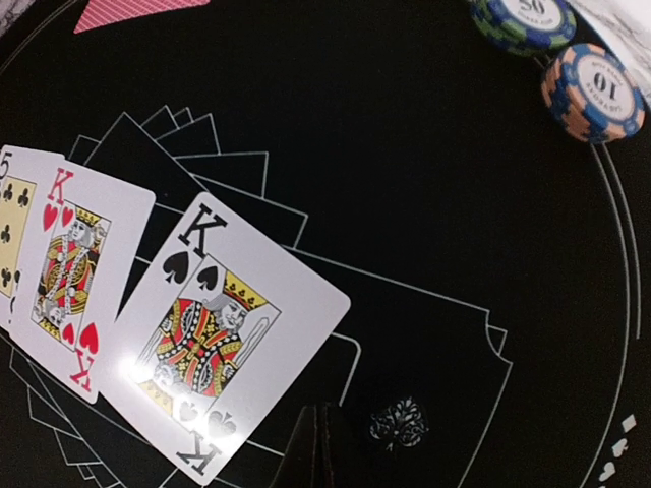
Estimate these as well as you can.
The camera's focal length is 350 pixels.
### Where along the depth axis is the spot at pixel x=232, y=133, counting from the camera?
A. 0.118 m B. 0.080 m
A

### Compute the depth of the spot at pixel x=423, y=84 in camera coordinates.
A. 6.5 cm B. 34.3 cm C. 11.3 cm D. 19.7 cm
C

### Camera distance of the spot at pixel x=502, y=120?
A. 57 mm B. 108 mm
B

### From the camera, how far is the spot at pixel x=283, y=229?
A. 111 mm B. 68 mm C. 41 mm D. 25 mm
A

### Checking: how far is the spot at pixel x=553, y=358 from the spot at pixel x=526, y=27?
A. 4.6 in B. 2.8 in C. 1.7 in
A

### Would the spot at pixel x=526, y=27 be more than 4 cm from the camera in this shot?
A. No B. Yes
B

